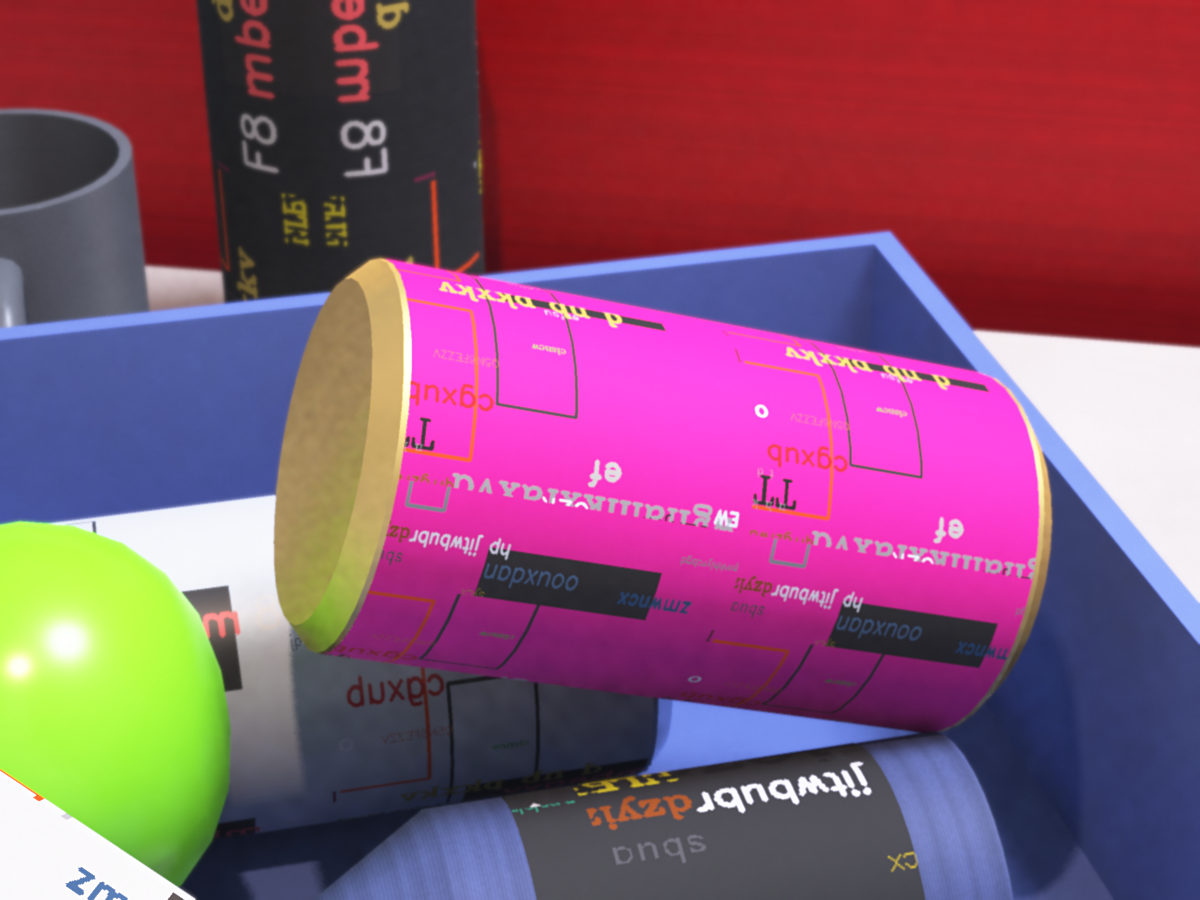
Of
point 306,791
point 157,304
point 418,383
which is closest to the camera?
point 418,383

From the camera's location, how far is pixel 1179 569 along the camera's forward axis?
0.573 m

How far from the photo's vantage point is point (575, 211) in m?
0.724

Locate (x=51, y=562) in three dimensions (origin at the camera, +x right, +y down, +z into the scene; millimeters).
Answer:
(-88, 18, 385)

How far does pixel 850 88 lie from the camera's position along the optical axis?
27.10 inches

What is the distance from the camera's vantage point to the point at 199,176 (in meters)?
0.743

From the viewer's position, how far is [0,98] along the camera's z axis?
29.22 inches

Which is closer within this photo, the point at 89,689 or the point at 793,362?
the point at 89,689

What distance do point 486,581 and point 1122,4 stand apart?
0.359 meters

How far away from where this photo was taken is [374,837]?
0.482 metres

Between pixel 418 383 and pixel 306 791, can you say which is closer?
pixel 418 383

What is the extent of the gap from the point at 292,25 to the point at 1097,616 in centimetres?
25.5

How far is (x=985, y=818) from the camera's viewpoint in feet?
1.311

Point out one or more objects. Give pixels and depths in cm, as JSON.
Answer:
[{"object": "can", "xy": [654, 505], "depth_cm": 38.0}]

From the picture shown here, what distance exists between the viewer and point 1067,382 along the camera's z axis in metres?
0.656

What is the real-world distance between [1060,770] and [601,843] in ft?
0.429

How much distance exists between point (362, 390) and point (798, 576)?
0.253 feet

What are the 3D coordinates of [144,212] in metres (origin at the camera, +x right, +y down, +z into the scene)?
(-0.143, -0.075, 0.753)
